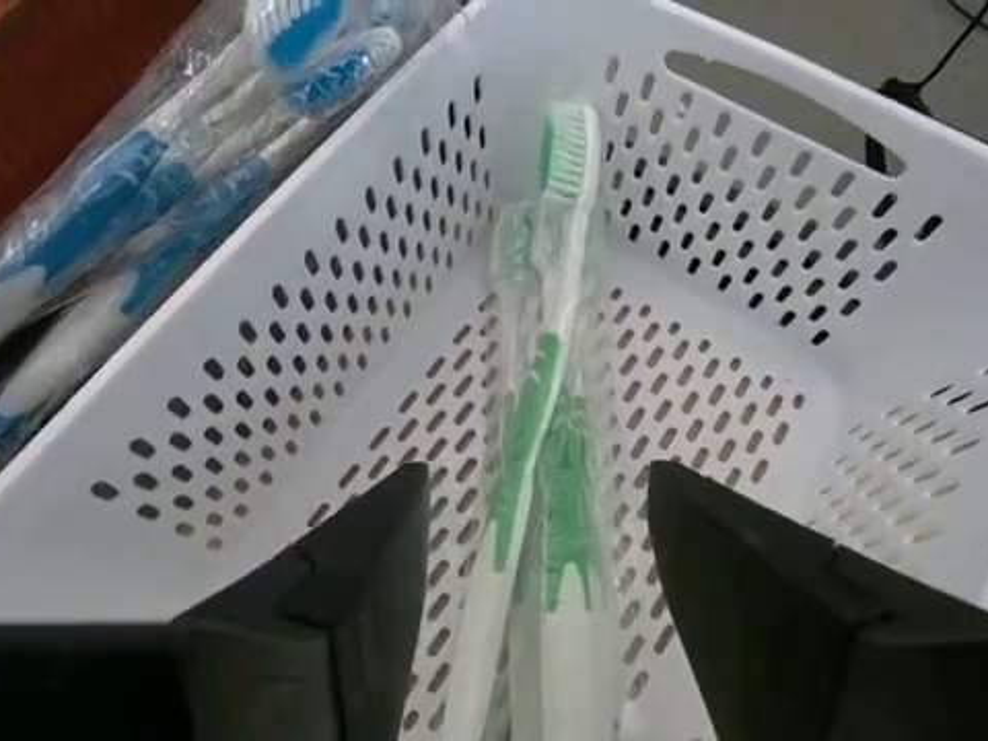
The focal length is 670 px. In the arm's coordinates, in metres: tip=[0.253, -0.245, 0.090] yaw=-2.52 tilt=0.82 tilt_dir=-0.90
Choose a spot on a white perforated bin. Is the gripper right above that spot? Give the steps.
White perforated bin: pixel (861, 311)
Spot straight below the gripper: (526, 559)
Offset right in the image ≈ 0.092 m
Offset up in the image ≈ 0.061 m
Image right, in the arm's axes = (cos(yaw), sin(yaw)) = (cos(-2.52), sin(-2.52)) = (-0.813, -0.582)
Image up, in the arm's axes = (-sin(yaw), cos(yaw)) = (0.582, -0.813)
Move = offset right × image right + offset up × image up = 0.092 × (-0.813, -0.582) + 0.061 × (0.582, -0.813) = (-0.039, -0.103) m
Target = tip + move = (0.253, -0.245) + (-0.039, -0.103) = (0.214, -0.348) m
Distance to move = √((-0.039)² + (-0.103)²) = 0.110 m
Lined up (within 0.02 m)? 0.110 ≥ 0.02, so no
